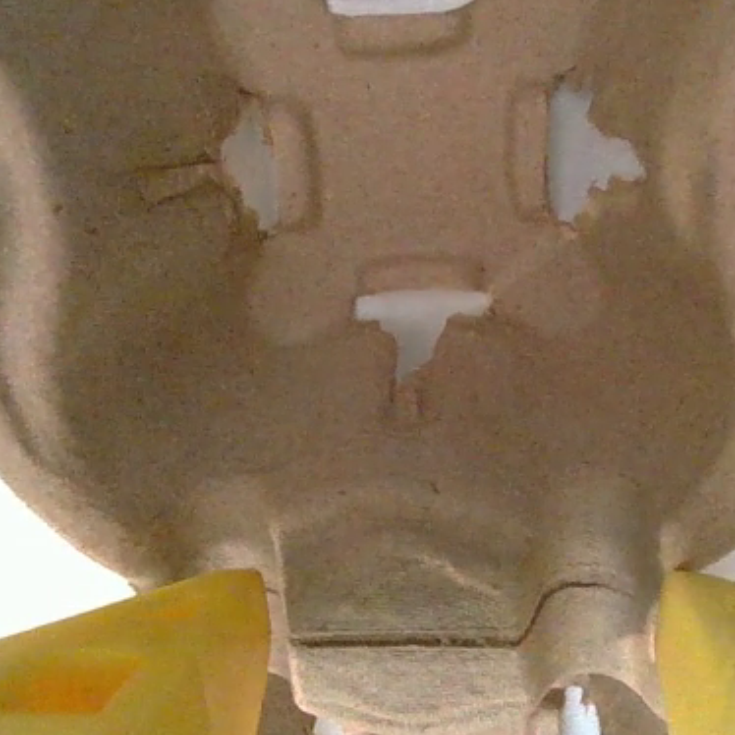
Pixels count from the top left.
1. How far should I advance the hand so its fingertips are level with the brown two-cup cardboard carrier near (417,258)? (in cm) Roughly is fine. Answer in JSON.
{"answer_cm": 5}
